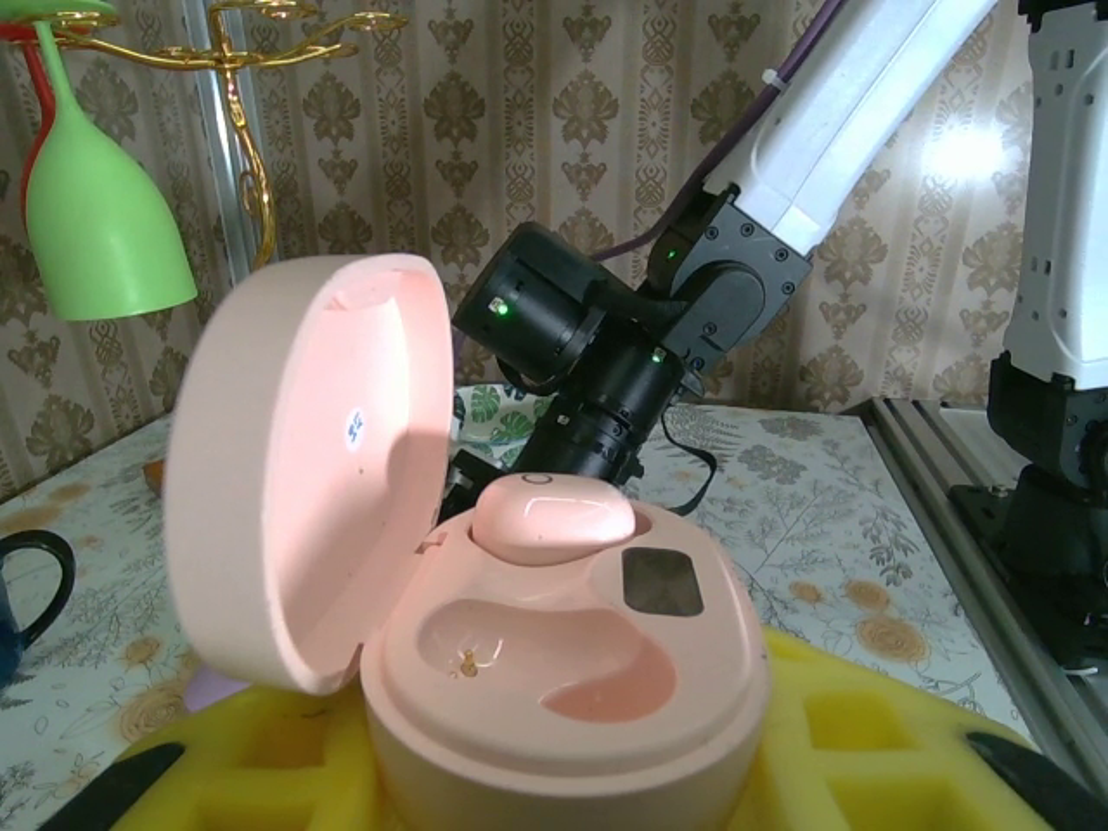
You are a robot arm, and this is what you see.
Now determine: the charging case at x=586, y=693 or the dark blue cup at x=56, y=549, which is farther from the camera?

The dark blue cup is more distant.

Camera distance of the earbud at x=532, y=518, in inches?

Looks like 3.2 in.

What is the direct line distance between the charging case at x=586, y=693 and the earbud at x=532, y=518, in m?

It comes to 0.025 m.

